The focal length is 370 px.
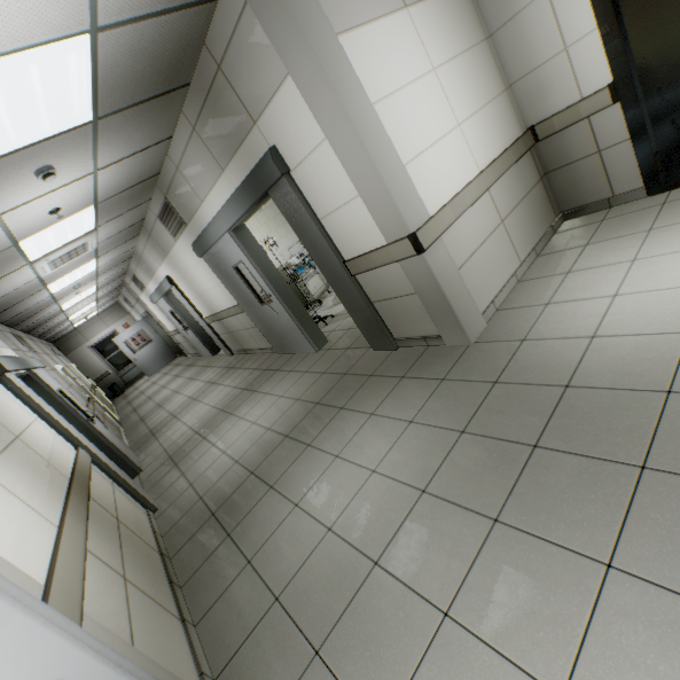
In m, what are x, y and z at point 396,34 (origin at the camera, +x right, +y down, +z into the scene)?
(0.46, -2.46, 3.01)

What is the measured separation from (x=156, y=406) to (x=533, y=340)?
9.24 m

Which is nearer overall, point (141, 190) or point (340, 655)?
point (340, 655)

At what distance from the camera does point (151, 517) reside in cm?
400

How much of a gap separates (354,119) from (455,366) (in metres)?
2.10

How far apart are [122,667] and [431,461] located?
1.83m

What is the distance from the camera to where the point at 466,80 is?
3489mm

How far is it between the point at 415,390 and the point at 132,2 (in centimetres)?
330

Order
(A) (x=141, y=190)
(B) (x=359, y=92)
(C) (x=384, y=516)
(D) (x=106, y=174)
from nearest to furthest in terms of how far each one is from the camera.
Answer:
(C) (x=384, y=516), (B) (x=359, y=92), (D) (x=106, y=174), (A) (x=141, y=190)

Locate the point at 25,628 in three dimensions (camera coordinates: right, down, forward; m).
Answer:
(-0.90, 0.83, 1.04)

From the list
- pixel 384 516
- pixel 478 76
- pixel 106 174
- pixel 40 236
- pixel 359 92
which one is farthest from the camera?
pixel 40 236

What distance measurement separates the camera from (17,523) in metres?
1.76

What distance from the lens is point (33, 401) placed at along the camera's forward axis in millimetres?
3727

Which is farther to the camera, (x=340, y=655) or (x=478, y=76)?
(x=478, y=76)

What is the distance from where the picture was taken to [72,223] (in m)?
4.86

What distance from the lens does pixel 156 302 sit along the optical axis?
1085 centimetres

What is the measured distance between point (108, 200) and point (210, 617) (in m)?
4.98

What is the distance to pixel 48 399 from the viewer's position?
521cm

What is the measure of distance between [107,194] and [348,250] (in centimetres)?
335

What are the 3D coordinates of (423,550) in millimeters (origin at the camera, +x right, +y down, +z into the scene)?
(449, 1131, 1934)

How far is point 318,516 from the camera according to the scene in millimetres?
2624

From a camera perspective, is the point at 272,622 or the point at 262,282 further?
the point at 262,282

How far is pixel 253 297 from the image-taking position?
5.82 m
